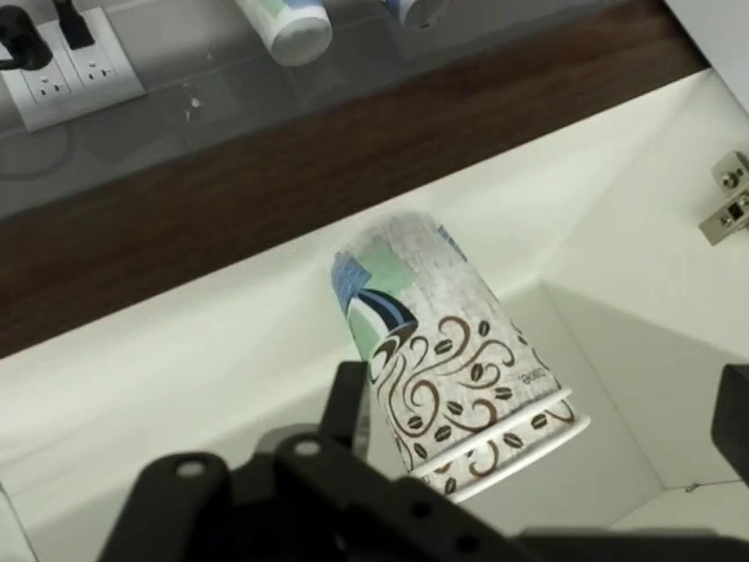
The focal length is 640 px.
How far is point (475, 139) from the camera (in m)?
0.31
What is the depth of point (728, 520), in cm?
48.9
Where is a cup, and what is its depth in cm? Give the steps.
Location: (507, 445)
Edge pixels: (360, 233), (514, 472)
Size in pixels = √((514 − 360)² + (472 − 233)²) = 284 px
Actual size ≈ 12.5 cm
Distance from the camera = focal length × actual size ÷ size in pixels = 640 × 12.5 ÷ 284 = 28.2 cm
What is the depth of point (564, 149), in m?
0.35
